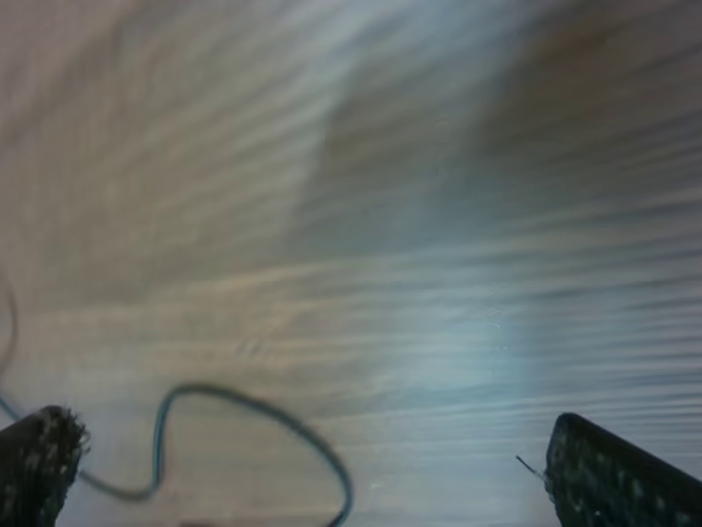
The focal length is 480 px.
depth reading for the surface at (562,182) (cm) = 16
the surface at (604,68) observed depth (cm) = 14
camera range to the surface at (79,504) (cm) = 40
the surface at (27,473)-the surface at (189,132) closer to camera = surface at (27,473)
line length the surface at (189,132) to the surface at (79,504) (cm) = 38
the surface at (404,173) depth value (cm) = 18
